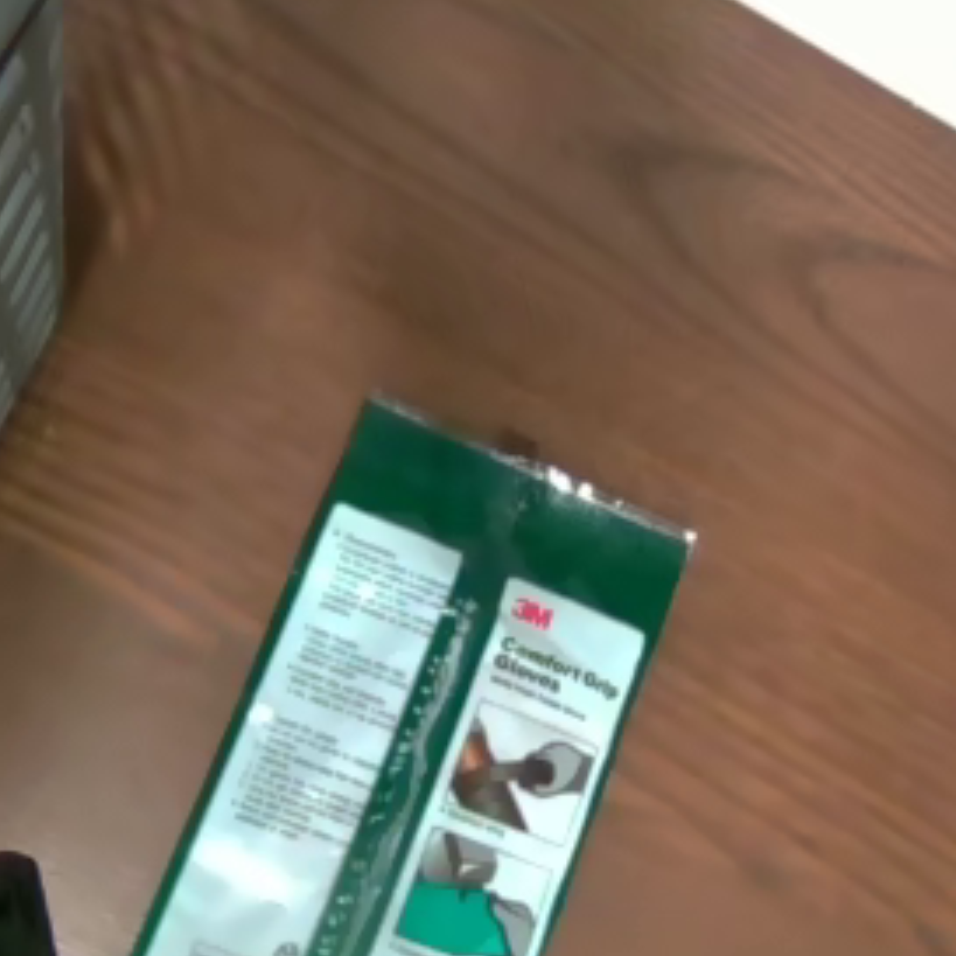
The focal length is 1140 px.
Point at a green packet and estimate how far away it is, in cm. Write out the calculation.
Position in the image: (358, 901)
Endpoints: (214, 765), (563, 909)
Span in the image = sqrt((563 - 214)^2 + (909 - 765)^2) = 378 px
Physical span ≈ 13.7 cm
Distance = focal length * physical span / span in the image = 1140 * 13.7 / 378 = 41.3 cm
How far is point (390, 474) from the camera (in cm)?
43.5
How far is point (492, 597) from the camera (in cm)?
43.1
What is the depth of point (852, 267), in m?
0.507
